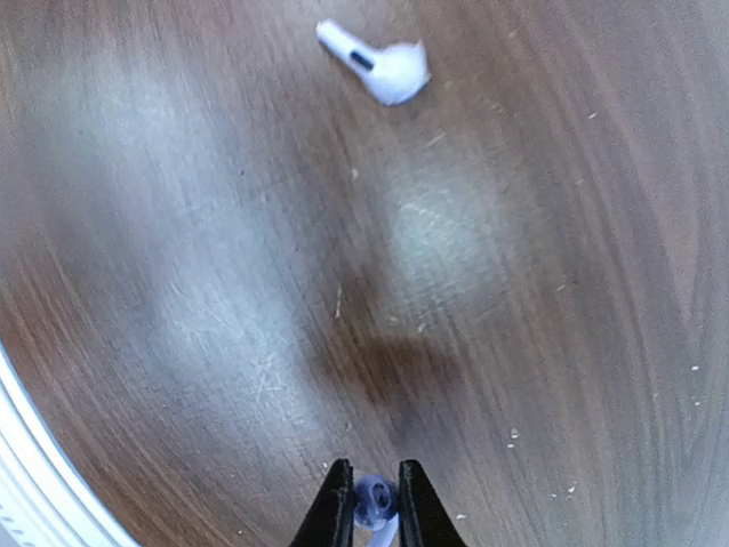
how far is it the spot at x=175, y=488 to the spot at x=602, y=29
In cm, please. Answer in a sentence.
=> That's roughly 23.4 cm.
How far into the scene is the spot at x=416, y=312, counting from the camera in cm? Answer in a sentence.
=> I'd say 11.4 cm.
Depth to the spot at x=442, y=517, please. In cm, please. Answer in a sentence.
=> The depth is 6.4 cm.
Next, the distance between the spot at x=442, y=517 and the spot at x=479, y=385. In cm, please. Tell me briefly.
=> About 6.1 cm, straight-line.
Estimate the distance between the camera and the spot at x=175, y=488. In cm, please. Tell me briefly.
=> Looks like 12.8 cm.
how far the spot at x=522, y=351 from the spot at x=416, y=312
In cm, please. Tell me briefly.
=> Best guess: 3.9 cm.
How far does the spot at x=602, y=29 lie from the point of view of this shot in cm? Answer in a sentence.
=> It's 9.5 cm away.
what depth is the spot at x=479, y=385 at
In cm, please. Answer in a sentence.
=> That's 12.0 cm.
